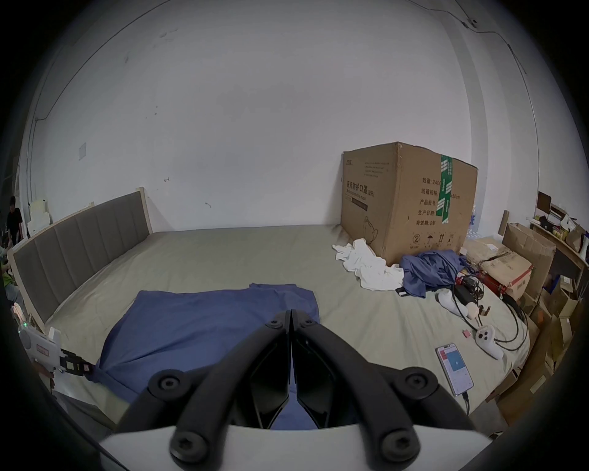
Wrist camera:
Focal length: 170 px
range to the spot at pixel [210, 315] = 43.2 cm
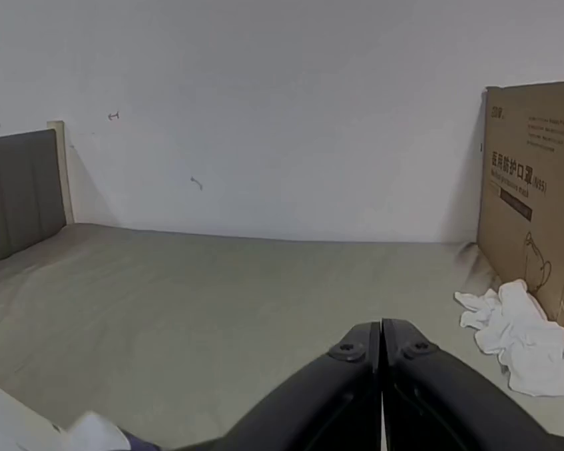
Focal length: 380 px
range to the spot at pixel [283, 108] = 112.4 cm
